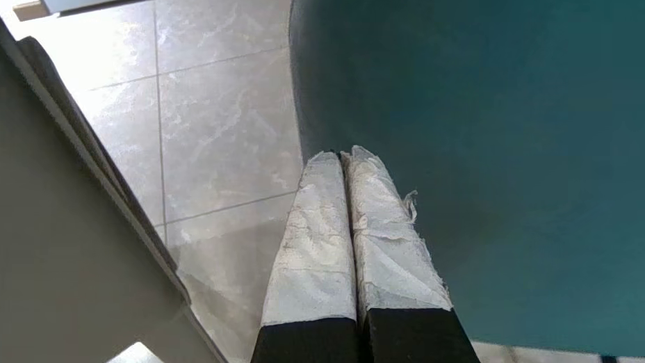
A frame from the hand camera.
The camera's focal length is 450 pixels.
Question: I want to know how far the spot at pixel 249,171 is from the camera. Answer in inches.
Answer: 45.8 in.

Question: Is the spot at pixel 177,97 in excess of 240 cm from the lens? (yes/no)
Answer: No.

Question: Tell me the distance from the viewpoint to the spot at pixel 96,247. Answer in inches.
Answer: 10.0 in.

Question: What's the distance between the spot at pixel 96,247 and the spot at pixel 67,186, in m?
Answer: 0.050 m.

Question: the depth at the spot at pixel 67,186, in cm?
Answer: 21.7 cm.

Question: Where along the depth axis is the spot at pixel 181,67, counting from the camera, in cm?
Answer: 146.4 cm.

